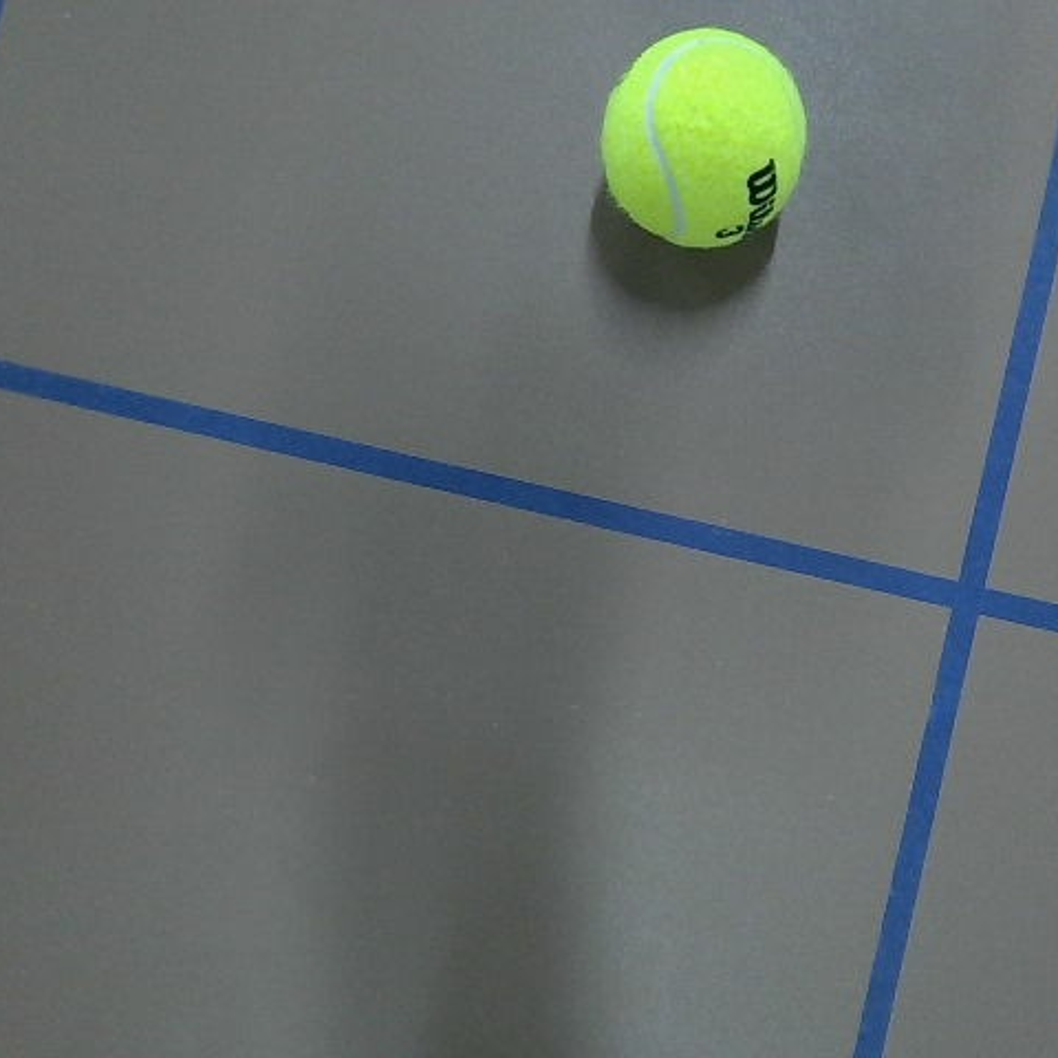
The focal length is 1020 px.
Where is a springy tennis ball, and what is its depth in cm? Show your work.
Location: (706, 115)
Opposite edges: (602, 137), (805, 137)
Size in pixels = 805 − 602 = 203 px
Actual size ≈ 6.5 cm
Depth = focal length × actual size / size in pixels = 1020 × 6.5 / 203 = 32.7 cm
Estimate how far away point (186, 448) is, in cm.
36.9
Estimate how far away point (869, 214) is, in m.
0.378
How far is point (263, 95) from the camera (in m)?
0.375
